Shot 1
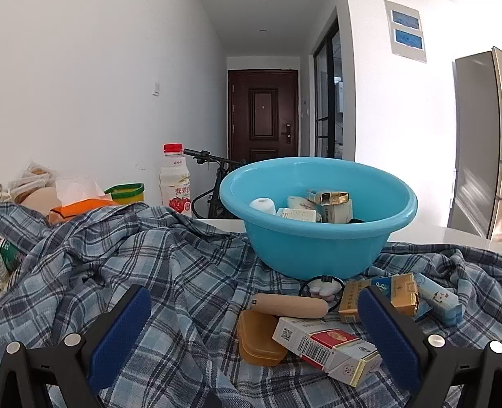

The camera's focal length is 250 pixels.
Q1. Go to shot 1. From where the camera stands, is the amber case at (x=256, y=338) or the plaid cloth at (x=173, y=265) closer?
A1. the amber case

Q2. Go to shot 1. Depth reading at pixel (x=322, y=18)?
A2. 201.4 cm

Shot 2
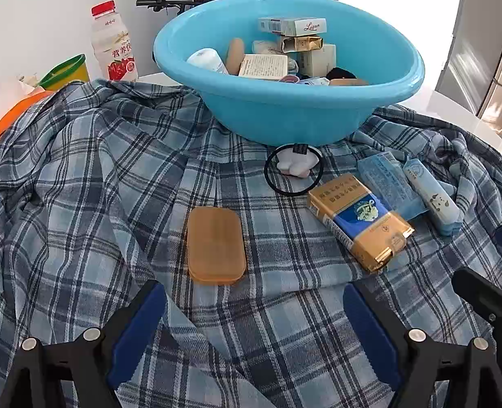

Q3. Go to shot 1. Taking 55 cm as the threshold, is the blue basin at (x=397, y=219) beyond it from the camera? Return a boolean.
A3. false

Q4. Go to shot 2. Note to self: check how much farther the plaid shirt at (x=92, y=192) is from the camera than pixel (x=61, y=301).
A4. 5.9 cm

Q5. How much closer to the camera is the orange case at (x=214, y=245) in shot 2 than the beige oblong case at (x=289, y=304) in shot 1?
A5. 3.2 cm

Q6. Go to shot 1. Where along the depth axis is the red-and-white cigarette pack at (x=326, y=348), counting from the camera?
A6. 15.8 cm

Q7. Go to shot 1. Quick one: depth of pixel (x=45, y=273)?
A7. 20.4 cm

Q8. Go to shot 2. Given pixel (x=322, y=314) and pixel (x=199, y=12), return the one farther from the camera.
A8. pixel (x=199, y=12)

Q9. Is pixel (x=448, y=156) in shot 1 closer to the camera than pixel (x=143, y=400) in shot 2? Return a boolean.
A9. false

